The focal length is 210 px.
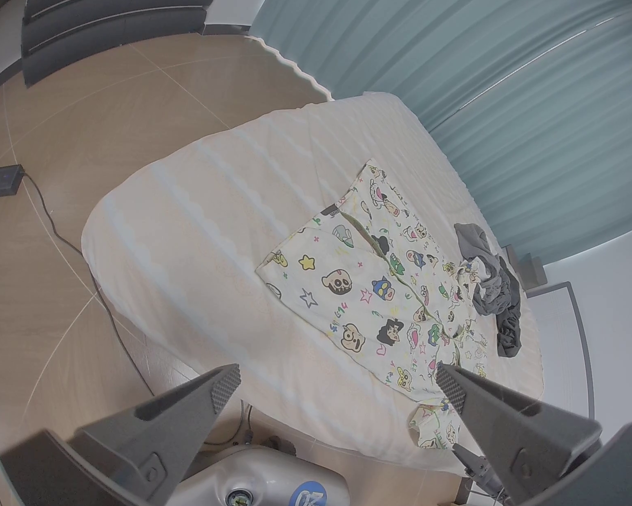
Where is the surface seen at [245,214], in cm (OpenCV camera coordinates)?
(-9.2, -5.0, 26.7)

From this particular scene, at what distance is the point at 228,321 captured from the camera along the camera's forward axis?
0.699 feet

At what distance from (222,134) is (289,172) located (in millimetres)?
128

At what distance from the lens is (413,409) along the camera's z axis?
0.287 meters

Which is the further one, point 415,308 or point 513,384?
point 513,384

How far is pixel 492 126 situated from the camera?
1.011m

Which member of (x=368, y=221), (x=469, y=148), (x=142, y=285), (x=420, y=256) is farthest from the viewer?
(x=469, y=148)

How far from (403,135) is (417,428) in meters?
0.962

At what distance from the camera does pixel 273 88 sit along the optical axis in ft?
3.789

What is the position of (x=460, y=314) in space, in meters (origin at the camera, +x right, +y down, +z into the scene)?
(0.390, 0.166, 0.483)

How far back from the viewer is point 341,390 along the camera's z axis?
247 mm

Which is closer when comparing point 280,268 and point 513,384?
point 280,268

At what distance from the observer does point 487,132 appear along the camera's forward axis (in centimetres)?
105.4

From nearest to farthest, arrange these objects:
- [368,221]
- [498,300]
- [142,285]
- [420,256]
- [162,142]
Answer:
[142,285]
[368,221]
[420,256]
[498,300]
[162,142]

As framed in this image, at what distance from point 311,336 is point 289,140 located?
339mm

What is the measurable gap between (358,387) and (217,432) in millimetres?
641

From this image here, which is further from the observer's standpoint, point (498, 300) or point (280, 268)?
point (498, 300)

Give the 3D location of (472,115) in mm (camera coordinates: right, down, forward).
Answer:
(1023, -944, 1041)

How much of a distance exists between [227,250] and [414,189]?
1.902 feet

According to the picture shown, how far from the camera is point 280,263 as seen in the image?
0.257 metres

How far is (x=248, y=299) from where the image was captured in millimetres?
229

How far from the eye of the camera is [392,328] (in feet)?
1.060

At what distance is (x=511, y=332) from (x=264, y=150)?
101.8 cm
